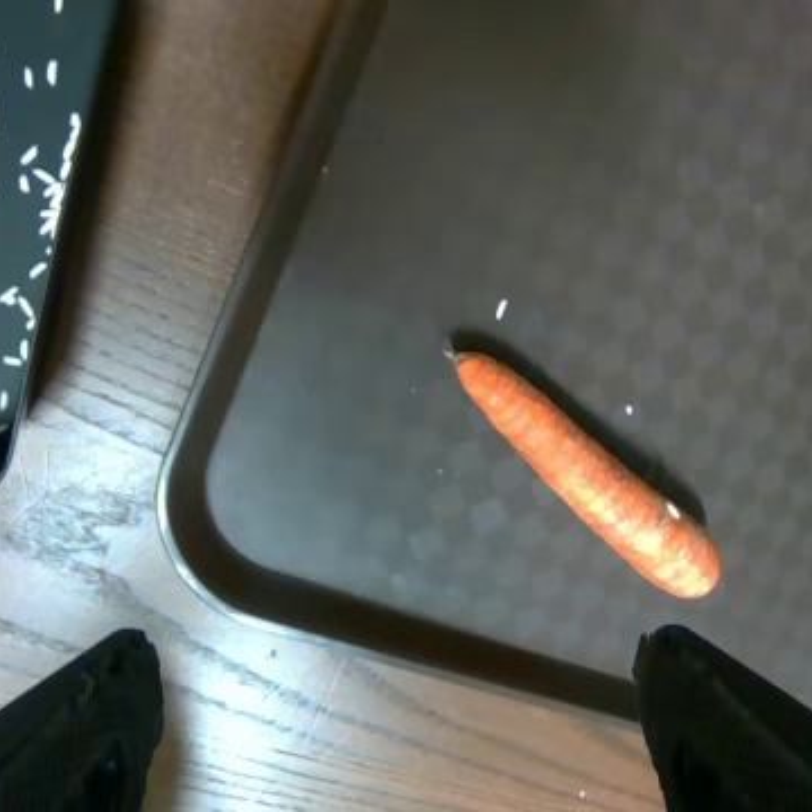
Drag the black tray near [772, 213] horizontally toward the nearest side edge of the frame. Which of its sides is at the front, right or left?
Right
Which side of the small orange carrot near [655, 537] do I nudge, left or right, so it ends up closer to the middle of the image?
Right
